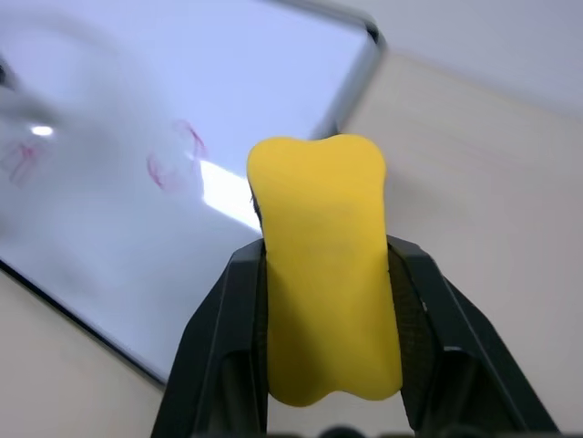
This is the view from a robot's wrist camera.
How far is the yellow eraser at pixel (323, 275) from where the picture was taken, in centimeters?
The camera is 8.6 centimeters from the yellow eraser at pixel (323, 275).
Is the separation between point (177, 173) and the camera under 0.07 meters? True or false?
false
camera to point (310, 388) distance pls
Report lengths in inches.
Close to 3.2 inches.
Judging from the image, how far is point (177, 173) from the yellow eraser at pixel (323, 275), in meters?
0.109 meters or so.
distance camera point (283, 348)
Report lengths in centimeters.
Close to 8.3 centimeters.
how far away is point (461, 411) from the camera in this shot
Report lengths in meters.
0.065 meters or so.
